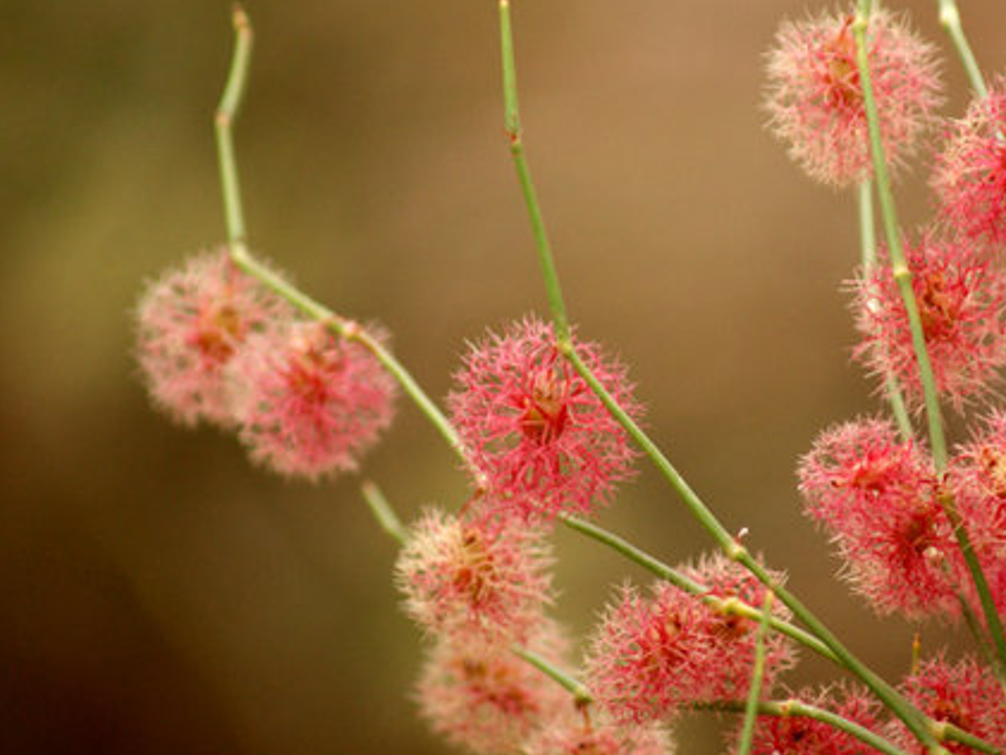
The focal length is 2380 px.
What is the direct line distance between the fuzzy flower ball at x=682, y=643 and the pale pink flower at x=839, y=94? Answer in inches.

1.9

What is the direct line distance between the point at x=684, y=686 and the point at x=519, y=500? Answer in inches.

0.8

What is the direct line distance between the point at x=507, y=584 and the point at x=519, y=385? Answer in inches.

0.7

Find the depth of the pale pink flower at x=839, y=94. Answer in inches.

7.9

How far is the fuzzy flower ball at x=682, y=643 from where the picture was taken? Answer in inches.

7.5

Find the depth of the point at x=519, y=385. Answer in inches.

7.6

